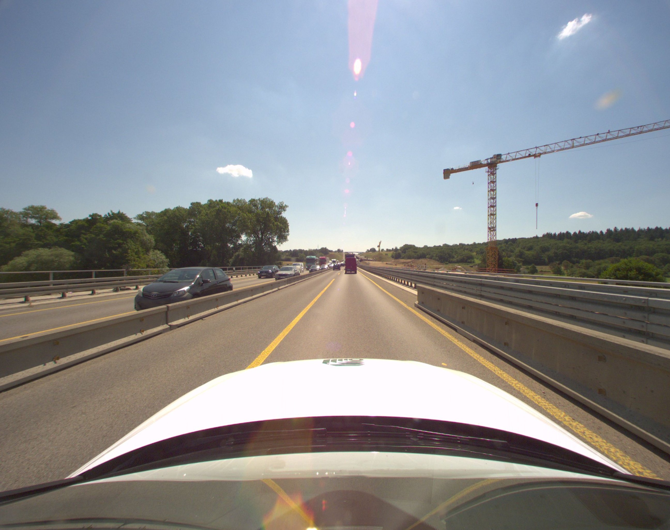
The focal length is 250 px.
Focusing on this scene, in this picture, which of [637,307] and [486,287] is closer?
[637,307]

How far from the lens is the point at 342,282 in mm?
21305

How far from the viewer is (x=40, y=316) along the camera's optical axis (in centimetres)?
797

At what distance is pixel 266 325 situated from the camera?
6.48m

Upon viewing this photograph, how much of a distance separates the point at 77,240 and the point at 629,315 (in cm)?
9016

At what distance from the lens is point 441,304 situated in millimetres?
6877

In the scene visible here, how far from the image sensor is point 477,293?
7498 millimetres

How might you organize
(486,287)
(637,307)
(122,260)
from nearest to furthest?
(637,307) → (486,287) → (122,260)

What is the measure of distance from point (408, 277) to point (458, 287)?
720cm

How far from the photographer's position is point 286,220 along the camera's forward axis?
259 feet

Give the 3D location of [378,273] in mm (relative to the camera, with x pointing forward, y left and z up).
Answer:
(34392, -5341, -1407)

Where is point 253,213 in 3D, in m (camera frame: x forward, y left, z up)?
(76.69, 26.51, 15.08)

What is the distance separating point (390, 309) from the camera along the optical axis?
27.8 feet

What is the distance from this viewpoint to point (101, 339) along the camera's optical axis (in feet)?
14.5

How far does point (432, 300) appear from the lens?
7.56 meters

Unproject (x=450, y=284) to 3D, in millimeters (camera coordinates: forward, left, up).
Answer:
(9472, -4183, -774)

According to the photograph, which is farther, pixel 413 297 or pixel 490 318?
pixel 413 297

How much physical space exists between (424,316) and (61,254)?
71.8m

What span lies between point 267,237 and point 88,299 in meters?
67.9

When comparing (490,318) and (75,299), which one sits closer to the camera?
(490,318)

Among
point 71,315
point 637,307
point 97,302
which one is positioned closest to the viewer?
point 637,307

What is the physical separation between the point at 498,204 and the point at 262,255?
72731 mm

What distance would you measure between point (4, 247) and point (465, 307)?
121 metres
